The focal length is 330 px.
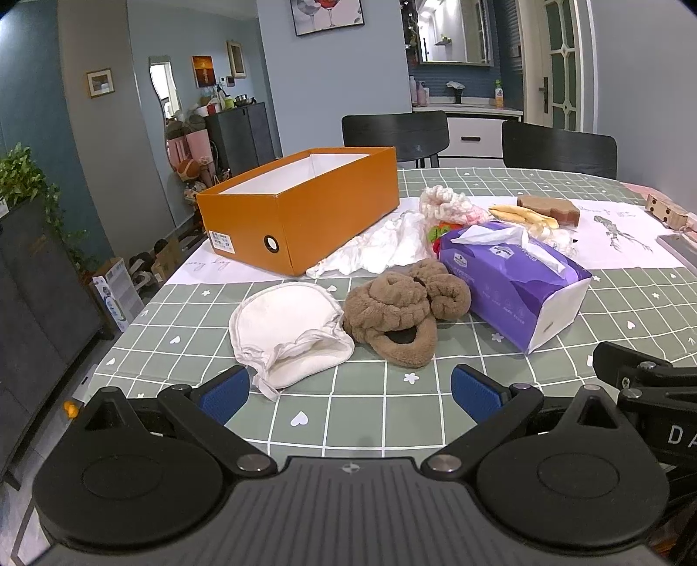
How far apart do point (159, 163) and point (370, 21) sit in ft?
6.488

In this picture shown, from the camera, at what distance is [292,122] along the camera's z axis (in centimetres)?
196.3

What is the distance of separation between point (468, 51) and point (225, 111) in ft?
7.427

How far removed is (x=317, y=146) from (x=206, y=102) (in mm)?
1655

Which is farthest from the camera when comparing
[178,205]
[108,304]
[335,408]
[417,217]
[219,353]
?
[178,205]

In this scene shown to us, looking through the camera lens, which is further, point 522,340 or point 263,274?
point 263,274

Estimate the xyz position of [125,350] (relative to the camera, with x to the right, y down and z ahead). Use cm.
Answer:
(-29.8, 8.0, 35.1)

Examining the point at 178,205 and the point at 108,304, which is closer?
the point at 108,304

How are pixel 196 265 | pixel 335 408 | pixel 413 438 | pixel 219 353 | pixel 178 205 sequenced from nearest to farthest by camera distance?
pixel 413 438, pixel 335 408, pixel 219 353, pixel 196 265, pixel 178 205

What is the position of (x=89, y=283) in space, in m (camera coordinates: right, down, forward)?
(-1.437, -0.037, 1.369)

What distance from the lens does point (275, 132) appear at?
3807 mm

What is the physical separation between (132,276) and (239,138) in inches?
76.26

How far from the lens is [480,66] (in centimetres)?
193.9

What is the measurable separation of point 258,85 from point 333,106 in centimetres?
267.1

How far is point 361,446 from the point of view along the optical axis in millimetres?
230

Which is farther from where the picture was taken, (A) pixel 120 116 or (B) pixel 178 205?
(B) pixel 178 205

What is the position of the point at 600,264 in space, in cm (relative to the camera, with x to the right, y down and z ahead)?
(37.4, -3.9, 38.3)

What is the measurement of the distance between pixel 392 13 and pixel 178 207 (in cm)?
230.4

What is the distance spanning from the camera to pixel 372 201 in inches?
20.43

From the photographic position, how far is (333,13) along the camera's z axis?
57.24 inches

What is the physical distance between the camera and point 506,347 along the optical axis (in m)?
0.293

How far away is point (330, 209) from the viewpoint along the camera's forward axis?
0.445 meters

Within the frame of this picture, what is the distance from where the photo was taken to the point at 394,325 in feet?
0.986
